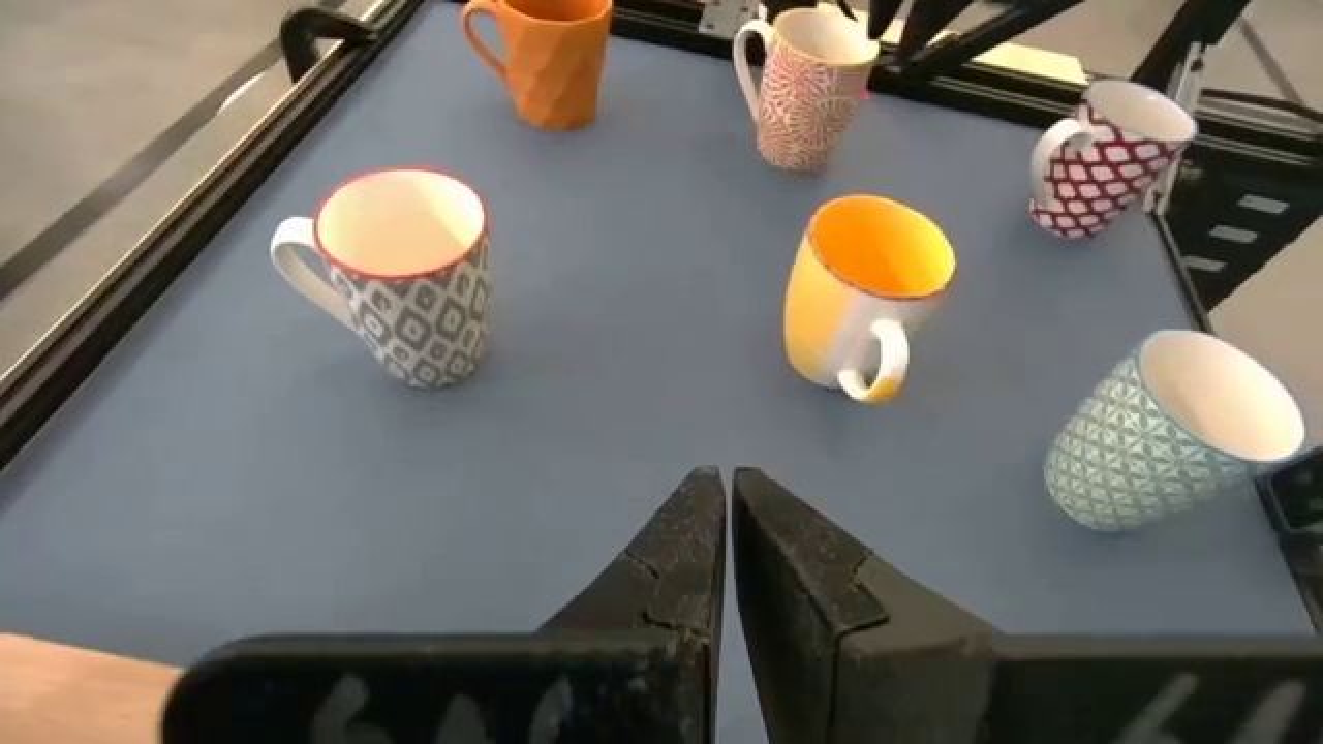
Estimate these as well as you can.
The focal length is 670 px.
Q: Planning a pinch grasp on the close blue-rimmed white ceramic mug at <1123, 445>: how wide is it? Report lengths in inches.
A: approximately 3.2in
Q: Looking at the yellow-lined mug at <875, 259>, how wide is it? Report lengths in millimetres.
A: approximately 76mm
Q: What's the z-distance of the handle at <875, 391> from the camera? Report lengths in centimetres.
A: approximately 37.1cm
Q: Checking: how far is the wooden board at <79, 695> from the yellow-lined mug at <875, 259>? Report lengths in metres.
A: approximately 0.440m
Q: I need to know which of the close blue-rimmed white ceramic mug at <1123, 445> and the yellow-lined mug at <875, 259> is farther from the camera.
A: the yellow-lined mug
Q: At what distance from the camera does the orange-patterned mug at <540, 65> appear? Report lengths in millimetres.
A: approximately 525mm
